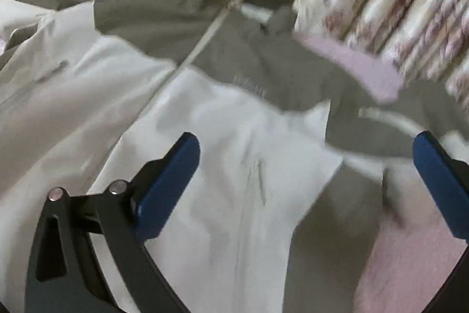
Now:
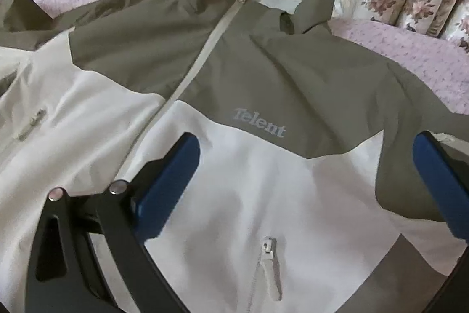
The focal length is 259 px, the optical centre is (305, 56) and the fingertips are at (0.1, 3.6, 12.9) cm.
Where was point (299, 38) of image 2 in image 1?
[273, 38]
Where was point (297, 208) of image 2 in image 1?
[275, 142]
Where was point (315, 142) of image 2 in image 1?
[286, 103]
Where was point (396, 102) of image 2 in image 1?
[339, 86]
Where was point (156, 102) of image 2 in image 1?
[170, 66]
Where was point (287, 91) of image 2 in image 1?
[266, 70]
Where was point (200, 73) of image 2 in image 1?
[202, 50]
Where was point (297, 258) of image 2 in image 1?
[275, 175]
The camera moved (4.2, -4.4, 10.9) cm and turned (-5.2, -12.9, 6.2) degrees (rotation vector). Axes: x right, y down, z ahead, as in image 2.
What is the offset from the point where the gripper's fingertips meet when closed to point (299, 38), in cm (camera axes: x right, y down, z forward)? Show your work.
Same point in image 1: (273, 38)
Lens distortion: small
Corrected for the turn = (273, 38) rotated by (5.2, 12.9, -6.2) degrees = (328, 15)
Disparity in x = 328 - 299 = 29 px
Pixels from centre = 328 - 305 = 23 px
Depth = (focal length × move right - pixels from centre × move ahead) / disparity = (259 × 4.2 - 23 × 10.9) / 29 = (1087.8 - 250.7) / 29 = 837.1 / 29 = 28.9 cm
Right of the camera = (x - centre x) × depth / focal length = (299 - 305) × 28.9 / 259 = -0.7 cm
Down from the camera = (y - centre y) × depth / focal length = (38 - 56) × 28.9 / 259 = -2.0 cm
From the fingertips = (right, down, depth) - fingertips = (-0.7, -2.0, 28.9) - (0.1, 3.6, 12.9) = (-0.8, -5.6, 16.0) cm
If I closed now, would that point be between the fingertips? no
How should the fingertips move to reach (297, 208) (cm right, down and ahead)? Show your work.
Same point in image 1: (275, 142)
Lens distortion: too large to triangulate
Depth ≈ 16.3 cm
Right of the camera ≈ -0.6 cm
Down from the camera ≈ 10.9 cm
From the fingertips = (right, down, depth) - fingertips = (-0.6, 10.9, 16.3) - (0.1, 3.6, 12.9) = (-0.7, 7.3, 3.4) cm
If I closed now, would that point be between the fingertips? no
